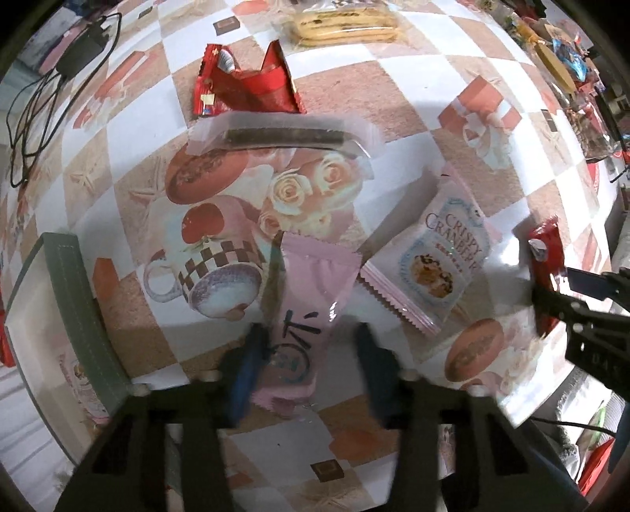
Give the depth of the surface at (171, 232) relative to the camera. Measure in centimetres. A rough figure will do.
About 12 cm
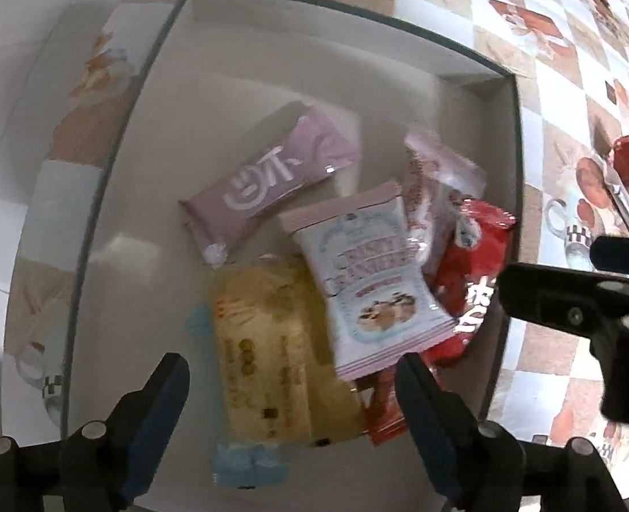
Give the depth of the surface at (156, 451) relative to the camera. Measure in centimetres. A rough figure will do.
About 7 cm
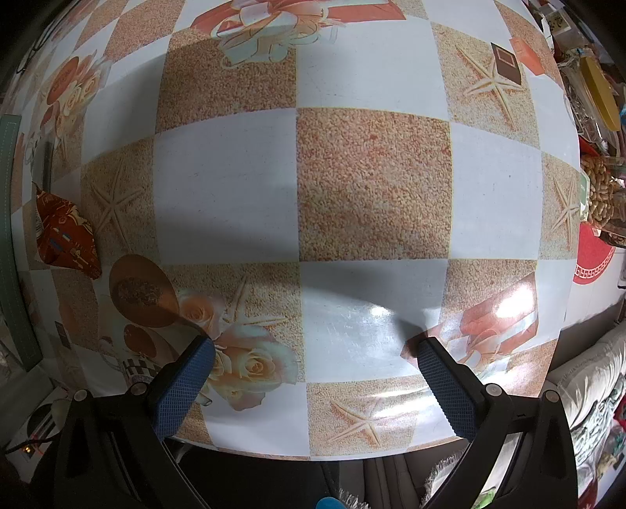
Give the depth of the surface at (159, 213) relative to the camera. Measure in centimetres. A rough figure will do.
About 11 cm
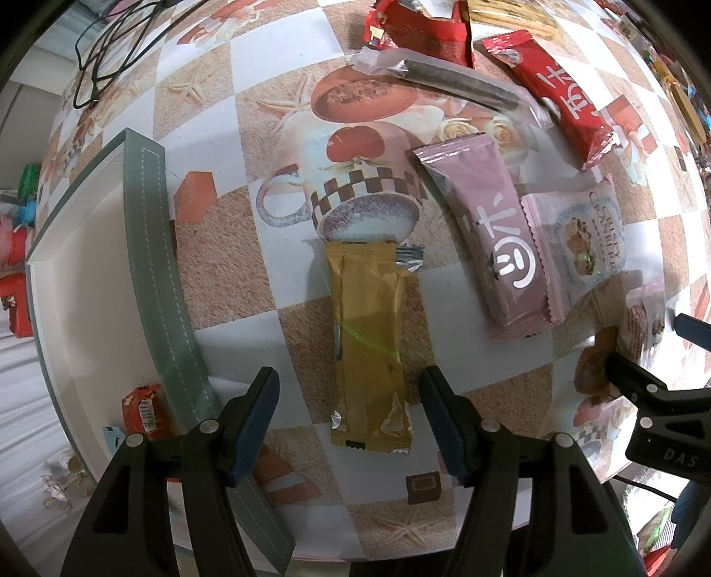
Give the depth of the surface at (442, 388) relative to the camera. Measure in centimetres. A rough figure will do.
About 10 cm
